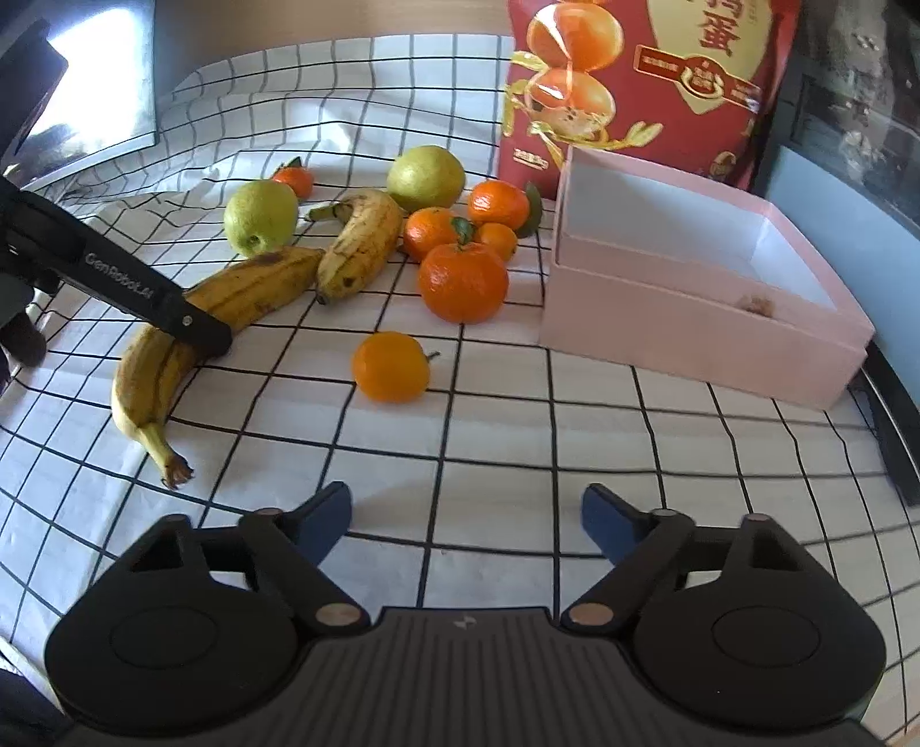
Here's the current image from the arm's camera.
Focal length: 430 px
Is the orange @ x=391, y=369's width under 0.02 m? Reply YES or NO.
NO
Checking: how far is the green pear @ x=260, y=216 from my camera right now?
0.255 m
Which one is less deep in the scene, the pink box or the red bag?
the pink box
